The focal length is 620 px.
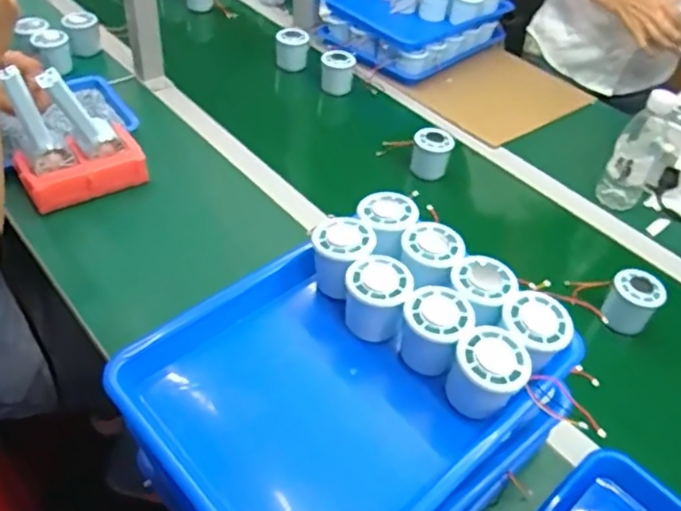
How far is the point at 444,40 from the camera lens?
116.7cm

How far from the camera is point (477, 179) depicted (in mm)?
1392

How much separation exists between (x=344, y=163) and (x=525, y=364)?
78.1 centimetres

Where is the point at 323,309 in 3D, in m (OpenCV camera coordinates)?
(-0.016, 0.051, 0.596)

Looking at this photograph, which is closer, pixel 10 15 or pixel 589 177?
pixel 10 15

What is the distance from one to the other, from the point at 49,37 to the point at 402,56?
614 mm

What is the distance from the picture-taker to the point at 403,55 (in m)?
1.127

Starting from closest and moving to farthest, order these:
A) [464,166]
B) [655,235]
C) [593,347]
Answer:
[593,347] < [655,235] < [464,166]

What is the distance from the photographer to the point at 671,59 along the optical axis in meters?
1.253

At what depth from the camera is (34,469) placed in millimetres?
1243

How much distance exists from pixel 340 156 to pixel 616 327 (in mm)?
622

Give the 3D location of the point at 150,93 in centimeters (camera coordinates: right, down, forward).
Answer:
(-32.7, -27.9, 107.0)

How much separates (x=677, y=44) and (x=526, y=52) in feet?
1.156

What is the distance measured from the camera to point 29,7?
1166 millimetres

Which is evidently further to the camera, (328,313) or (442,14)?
(442,14)

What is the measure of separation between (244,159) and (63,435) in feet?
2.428

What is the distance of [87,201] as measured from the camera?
85.0 cm

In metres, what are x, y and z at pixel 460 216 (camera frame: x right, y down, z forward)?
(0.278, -0.091, 1.439)

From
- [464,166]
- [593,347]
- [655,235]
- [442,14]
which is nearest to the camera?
[593,347]

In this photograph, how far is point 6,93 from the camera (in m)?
0.773

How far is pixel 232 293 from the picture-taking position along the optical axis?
55.4 centimetres

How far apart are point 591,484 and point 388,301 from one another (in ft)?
0.920
